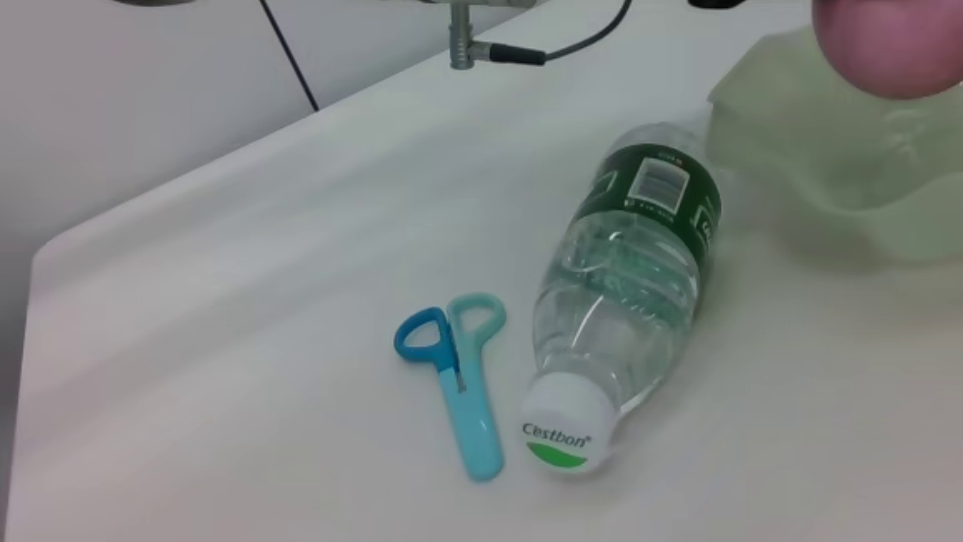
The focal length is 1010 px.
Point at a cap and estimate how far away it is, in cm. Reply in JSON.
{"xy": [568, 414], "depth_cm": 33.1}
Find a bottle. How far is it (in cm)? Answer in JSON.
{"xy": [623, 281], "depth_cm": 37.4}
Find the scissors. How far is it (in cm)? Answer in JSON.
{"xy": [457, 351], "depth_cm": 44.4}
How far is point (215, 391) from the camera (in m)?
0.497
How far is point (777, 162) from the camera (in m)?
0.434
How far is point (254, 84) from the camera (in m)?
0.819
